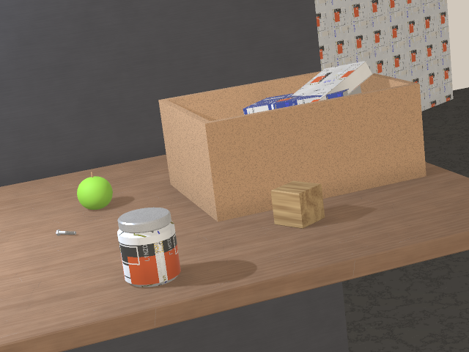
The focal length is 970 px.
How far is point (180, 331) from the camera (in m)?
2.273
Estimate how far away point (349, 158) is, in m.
1.694
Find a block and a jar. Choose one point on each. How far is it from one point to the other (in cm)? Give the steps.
Block: at (297, 204), depth: about 153.7 cm
Jar: at (148, 247), depth: about 135.5 cm
Gap across the image: about 22.8 cm
Depth gap = 153.7 - 135.5 = 18.2 cm
Distance = sqrt(gap across the image^2 + depth gap^2) = sqrt(22.8^2 + 18.2^2) = 29.2 cm
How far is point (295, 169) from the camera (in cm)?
166.4
